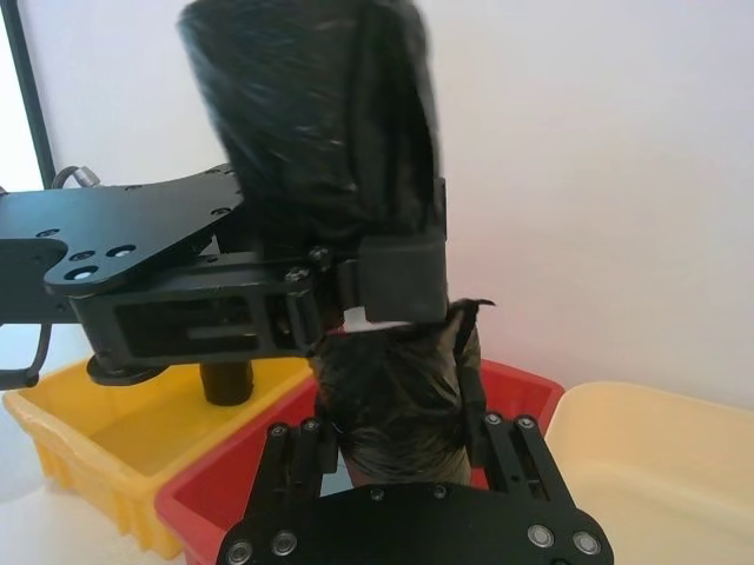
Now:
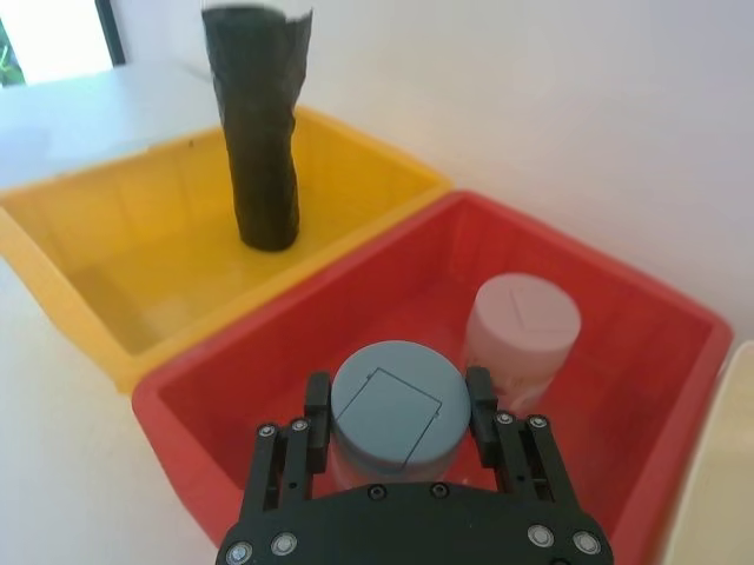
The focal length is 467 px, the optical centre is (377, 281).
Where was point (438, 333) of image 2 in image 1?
hidden
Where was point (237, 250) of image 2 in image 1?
[204, 408]
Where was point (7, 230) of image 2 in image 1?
[27, 412]
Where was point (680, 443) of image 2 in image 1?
hidden
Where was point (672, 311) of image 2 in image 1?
[526, 384]
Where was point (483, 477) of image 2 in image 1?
hidden
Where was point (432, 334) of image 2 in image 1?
hidden
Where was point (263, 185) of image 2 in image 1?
hidden
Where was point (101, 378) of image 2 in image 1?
[102, 527]
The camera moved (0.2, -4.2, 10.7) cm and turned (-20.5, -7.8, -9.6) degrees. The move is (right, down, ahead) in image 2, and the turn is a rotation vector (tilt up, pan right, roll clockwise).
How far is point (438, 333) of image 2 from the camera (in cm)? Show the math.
Match in image 1: hidden, so can't triangulate
Estimated depth: about 31.2 cm
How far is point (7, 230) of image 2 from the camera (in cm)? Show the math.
Match in image 1: (27, 412)
Lens distortion: small
With the camera's turn undone = (27, 412) rotated by (20.5, 7.8, 9.6) degrees = (120, 189)
Parallax in x = 120 - 7 = 113 px
Pixels from centre = 120 - 377 = -257 px
Depth = (focal length * move right - pixels from centre * move ahead) / parallax = (467 * 0.2 - (-257) * 10.7) / 113 = (93.4 - (-2749.9)) / 113 = 2843.3 / 113 = 25.2 cm
